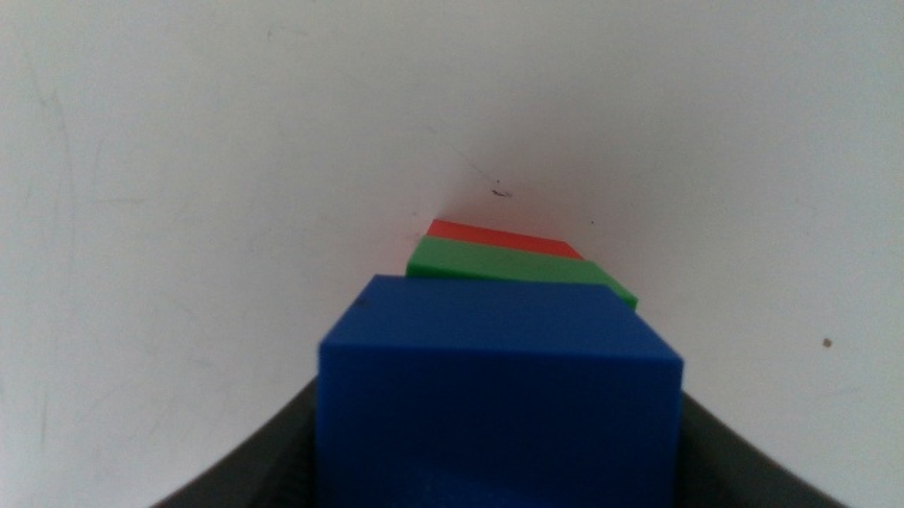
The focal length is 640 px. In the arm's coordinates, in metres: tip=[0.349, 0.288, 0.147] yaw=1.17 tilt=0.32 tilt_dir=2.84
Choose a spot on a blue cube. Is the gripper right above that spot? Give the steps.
Blue cube: at (502, 381)
Spot straight below the gripper: (481, 429)
Offset right in the picture: about 0.002 m
Offset up in the picture: about 0.016 m
Picture right, in the arm's axes = (cos(yaw), sin(yaw)) = (cos(1.17), sin(1.17)) = (0.390, 0.921)
Picture up, in the arm's axes = (-sin(yaw), cos(yaw)) = (-0.921, 0.390)
Move = offset right * picture right + offset up * picture up = 0.002 * (0.390, 0.921) + 0.016 * (-0.921, 0.390) = (-0.014, 0.008) m
Goal = tip + move = (0.349, 0.288) + (-0.014, 0.008) = (0.335, 0.296) m
Length of the move = sqrt((-0.014)^2 + 0.008^2) = 0.016 m
Lined up (within 0.02 m)? 0.016 < 0.02, so yes
